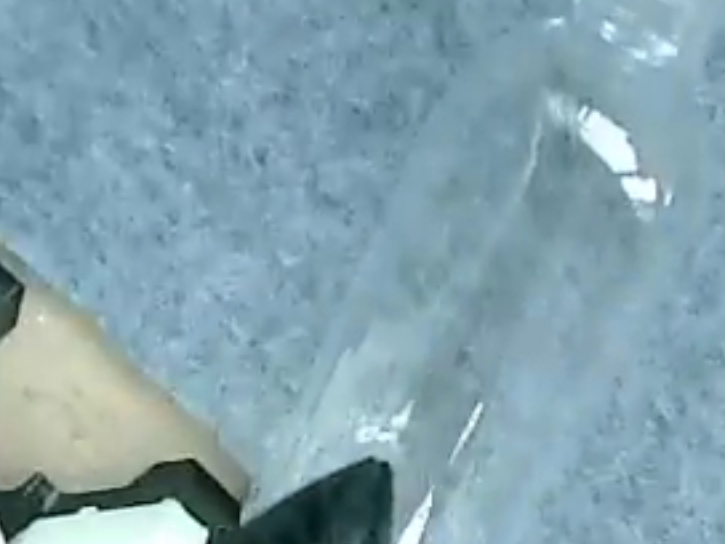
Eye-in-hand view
Q: Any idea how far the surface at (475, 228) is from the surface at (654, 137), in inches? Format: JSON
A: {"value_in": 1.3}
Q: camera to the surface at (409, 204) distance pls
(Unit: inches) Format: JSON
A: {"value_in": 7.7}
Q: how far apart the surface at (233, 182) and the surface at (409, 204)
(Unit: inches) Format: JSON
A: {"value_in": 1.1}
Q: How much distance separates the camera from the surface at (475, 228), in inches? Format: JSON
A: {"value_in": 7.7}
